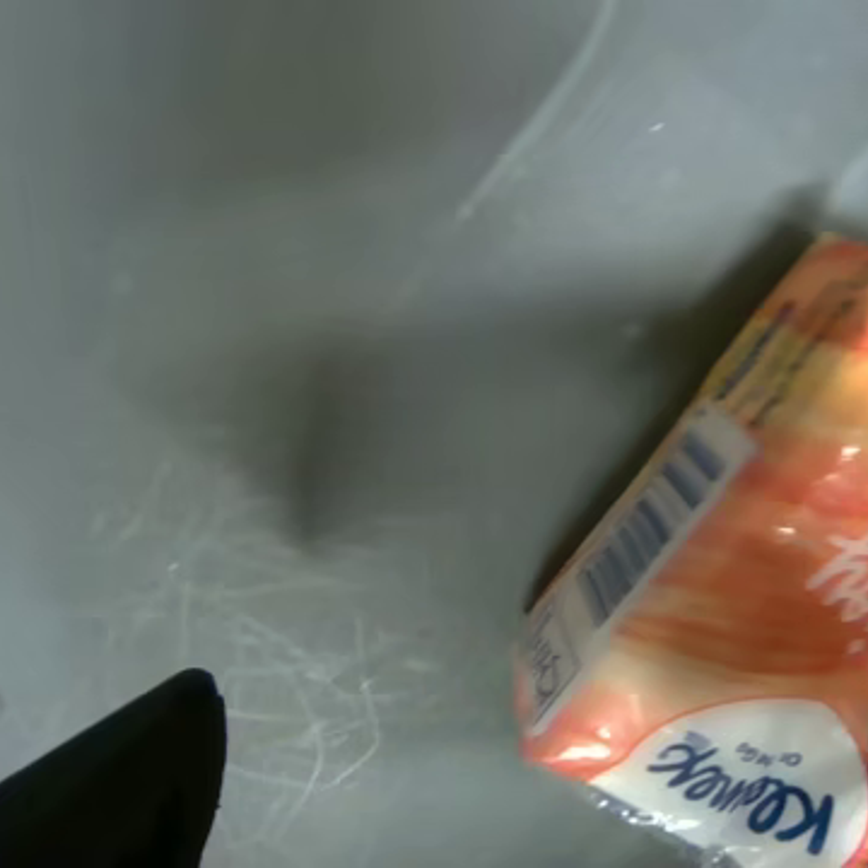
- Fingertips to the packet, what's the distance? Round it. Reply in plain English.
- Distance from the claw tips to the packet is estimated at 0.04 m.
